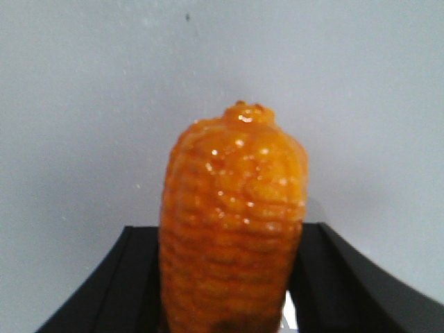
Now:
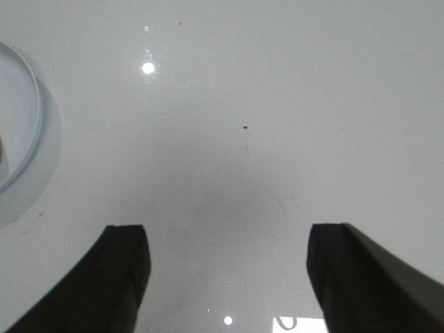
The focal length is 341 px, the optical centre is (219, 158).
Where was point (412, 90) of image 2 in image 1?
out of view
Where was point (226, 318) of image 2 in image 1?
out of view
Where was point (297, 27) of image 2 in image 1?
out of view
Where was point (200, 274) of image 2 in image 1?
out of view
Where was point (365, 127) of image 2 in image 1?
out of view
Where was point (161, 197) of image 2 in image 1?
out of view
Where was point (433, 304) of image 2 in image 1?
on the gripper
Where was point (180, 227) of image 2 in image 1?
out of view
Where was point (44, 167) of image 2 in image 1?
out of view
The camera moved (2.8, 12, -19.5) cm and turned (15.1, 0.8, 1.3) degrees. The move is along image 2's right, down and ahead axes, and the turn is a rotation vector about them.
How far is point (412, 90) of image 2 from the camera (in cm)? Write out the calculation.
In image 1: out of view, so can't triangulate
Depth by eye ≈ 32.7 cm
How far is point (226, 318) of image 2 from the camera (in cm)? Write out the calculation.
In image 1: out of view, so can't triangulate
Depth by eye ≈ 29.0 cm
